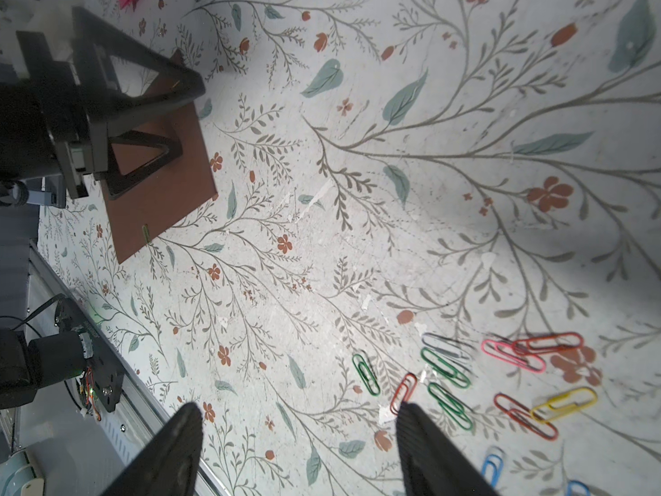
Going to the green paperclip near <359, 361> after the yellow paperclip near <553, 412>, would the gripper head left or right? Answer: left
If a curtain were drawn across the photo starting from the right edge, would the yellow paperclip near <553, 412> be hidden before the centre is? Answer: yes
